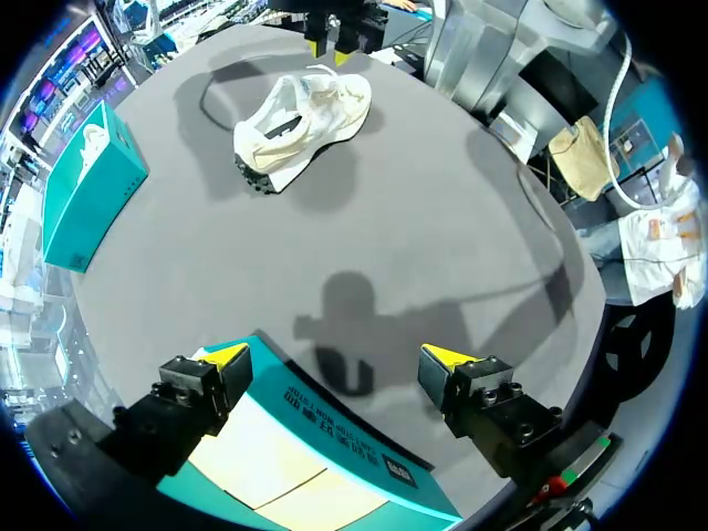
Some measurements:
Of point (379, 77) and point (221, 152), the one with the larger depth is point (379, 77).
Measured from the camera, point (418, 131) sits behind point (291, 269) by 2.5 inches.
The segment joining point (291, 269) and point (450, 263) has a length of 9.2 inches.
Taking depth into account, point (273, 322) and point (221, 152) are 12.5 inches apart.
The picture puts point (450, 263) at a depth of 12.9 inches.
